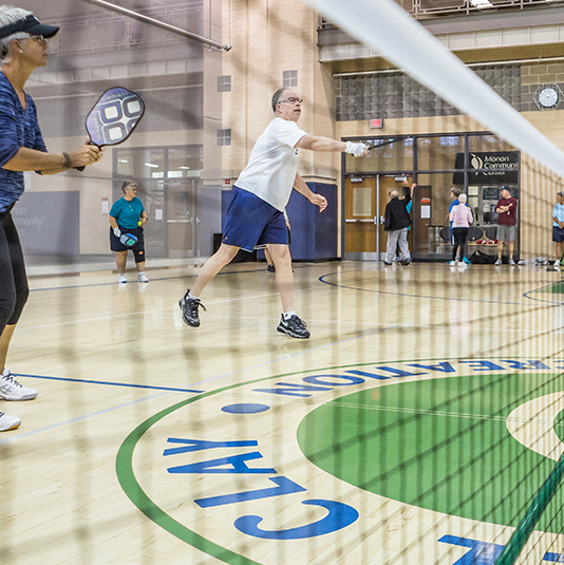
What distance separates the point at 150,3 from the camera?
14366mm

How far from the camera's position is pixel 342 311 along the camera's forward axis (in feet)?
22.3

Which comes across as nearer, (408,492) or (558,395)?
(408,492)

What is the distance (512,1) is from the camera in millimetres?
14537

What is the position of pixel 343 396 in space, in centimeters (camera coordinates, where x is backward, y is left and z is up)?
(-335, -26, -48)

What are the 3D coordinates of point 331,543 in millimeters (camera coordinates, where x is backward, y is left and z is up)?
(-1786, -111, -588)

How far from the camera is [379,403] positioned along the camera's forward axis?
10.6ft

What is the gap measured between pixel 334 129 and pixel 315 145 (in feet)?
47.0

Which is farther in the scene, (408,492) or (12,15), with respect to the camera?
(12,15)

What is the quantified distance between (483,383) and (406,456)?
122 cm

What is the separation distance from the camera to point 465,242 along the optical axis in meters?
15.0

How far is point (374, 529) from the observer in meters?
1.86

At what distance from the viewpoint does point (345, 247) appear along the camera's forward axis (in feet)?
59.9

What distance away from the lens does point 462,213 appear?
1441cm

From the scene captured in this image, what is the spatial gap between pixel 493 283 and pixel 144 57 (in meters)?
7.87

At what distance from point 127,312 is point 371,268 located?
26.1ft

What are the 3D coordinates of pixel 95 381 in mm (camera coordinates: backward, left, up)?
(-3702, 868, -462)

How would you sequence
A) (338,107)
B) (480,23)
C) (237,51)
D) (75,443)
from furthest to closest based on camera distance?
(338,107)
(480,23)
(237,51)
(75,443)

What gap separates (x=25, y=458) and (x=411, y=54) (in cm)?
197

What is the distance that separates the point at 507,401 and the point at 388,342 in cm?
168

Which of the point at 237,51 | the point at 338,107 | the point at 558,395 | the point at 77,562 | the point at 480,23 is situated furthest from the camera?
the point at 338,107

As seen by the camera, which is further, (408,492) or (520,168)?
(520,168)

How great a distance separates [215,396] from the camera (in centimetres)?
334
